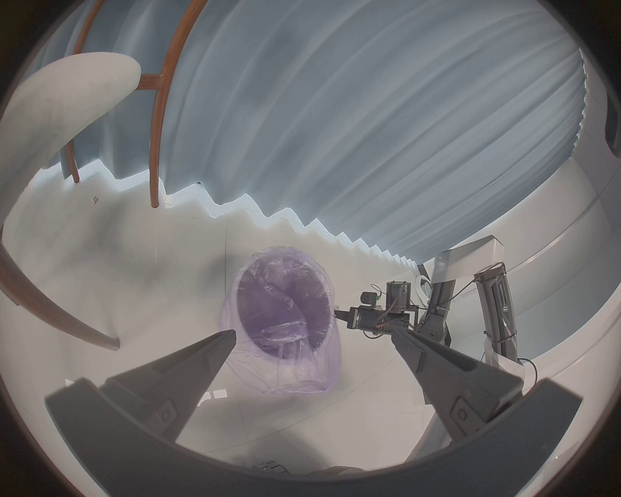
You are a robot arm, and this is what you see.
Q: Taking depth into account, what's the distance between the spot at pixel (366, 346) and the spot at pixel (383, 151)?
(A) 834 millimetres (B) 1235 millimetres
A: (A)
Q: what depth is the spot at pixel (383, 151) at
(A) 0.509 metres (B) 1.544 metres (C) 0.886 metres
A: (A)
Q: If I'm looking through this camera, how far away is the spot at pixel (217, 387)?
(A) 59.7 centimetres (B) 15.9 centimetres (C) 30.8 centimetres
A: (C)
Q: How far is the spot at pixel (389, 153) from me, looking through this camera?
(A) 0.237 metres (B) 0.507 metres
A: (B)
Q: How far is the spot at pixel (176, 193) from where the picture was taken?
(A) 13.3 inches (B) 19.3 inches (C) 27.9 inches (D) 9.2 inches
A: (B)
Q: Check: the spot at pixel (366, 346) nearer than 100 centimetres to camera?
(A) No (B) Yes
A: (B)
